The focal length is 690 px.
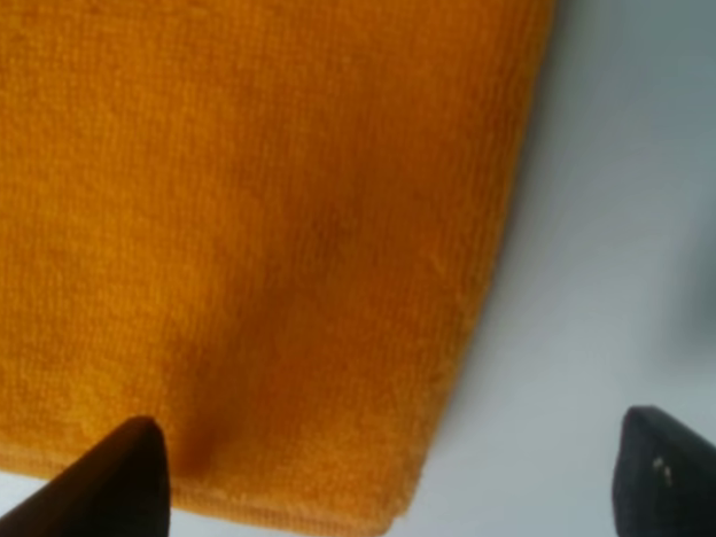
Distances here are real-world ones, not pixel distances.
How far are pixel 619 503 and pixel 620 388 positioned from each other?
0.030 metres

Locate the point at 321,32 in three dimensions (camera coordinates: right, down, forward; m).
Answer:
(-0.006, -0.038, 0.113)

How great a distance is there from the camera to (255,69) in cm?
11.5

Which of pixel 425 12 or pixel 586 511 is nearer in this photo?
pixel 425 12

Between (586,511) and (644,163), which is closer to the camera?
(644,163)

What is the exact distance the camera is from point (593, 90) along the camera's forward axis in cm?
12.3

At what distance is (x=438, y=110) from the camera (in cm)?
11.6

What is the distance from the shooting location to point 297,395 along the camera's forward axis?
13.2cm

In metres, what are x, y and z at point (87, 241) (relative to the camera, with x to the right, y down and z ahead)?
(-0.047, -0.005, 0.123)

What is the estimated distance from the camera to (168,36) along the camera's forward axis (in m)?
0.113

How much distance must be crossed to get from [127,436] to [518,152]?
0.080 metres

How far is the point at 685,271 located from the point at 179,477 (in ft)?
0.341

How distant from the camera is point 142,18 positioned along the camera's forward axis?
0.367ft

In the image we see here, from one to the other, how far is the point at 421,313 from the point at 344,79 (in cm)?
4.4

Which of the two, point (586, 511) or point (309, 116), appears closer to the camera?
point (309, 116)

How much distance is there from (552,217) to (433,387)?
39mm

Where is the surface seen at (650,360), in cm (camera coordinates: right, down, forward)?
(5.9, 1.9, 14.2)

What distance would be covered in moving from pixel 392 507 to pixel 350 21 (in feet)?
0.298

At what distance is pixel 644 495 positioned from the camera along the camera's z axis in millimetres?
110

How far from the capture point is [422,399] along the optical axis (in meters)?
0.133

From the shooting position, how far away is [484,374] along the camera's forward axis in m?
0.144
